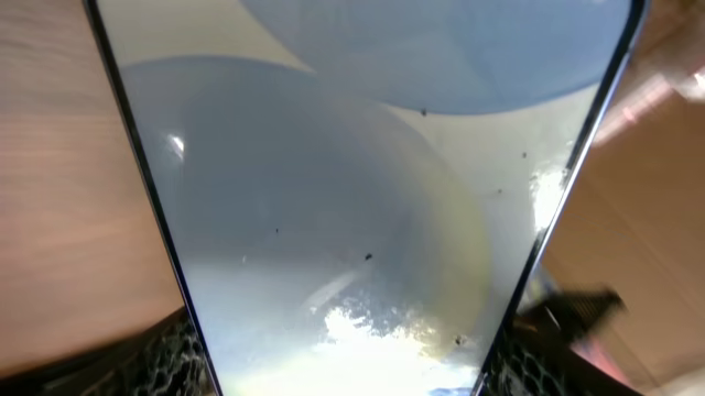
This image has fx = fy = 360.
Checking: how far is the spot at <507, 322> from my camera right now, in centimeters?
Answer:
8.5
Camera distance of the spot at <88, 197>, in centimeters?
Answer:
17.1
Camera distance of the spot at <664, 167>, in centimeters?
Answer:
72.0
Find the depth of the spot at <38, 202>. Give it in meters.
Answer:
0.159
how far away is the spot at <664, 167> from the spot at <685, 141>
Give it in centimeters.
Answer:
5.9
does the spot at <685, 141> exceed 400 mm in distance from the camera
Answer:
Yes
